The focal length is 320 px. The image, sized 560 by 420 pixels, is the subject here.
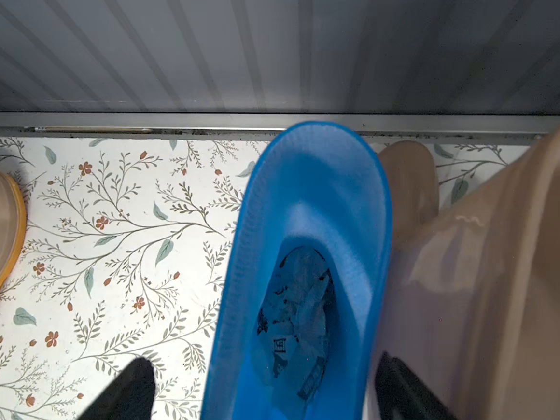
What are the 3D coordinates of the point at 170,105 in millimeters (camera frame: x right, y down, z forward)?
(-148, -132, 427)

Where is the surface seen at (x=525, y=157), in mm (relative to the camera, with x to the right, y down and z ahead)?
(80, -16, 108)

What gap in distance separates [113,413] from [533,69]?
1.378ft

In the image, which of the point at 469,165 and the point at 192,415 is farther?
the point at 469,165

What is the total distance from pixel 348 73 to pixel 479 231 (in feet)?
0.882

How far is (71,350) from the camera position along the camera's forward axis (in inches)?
14.51

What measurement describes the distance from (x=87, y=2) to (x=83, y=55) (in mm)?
83

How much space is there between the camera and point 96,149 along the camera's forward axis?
1.383ft

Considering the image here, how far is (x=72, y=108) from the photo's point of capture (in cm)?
44.9

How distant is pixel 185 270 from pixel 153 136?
0.563ft

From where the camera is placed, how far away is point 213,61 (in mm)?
337

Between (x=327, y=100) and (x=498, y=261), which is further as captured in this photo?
(x=327, y=100)

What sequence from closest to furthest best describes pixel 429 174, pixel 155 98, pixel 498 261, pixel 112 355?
pixel 498 261 → pixel 429 174 → pixel 112 355 → pixel 155 98

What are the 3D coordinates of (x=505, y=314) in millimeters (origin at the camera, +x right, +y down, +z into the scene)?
(63, 27, 94)

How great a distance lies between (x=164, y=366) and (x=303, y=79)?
13.03 inches

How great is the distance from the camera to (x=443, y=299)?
129mm

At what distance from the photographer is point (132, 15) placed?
0.285 m

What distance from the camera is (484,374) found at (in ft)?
0.308

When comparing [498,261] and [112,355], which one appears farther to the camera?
[112,355]

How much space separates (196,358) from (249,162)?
0.705 ft

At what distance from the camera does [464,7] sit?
26.0 cm

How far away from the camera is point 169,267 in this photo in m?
0.379

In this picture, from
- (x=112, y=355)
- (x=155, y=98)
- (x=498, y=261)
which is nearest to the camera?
(x=498, y=261)
